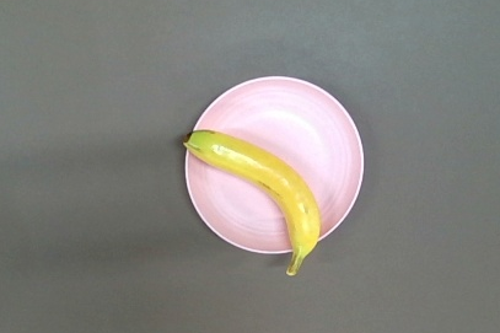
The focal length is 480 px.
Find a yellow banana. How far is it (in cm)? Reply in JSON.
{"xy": [232, 155], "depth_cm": 49.9}
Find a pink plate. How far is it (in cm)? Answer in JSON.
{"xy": [281, 114], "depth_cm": 52.4}
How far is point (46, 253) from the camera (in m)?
0.583
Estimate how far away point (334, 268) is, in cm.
58.2
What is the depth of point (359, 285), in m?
0.588
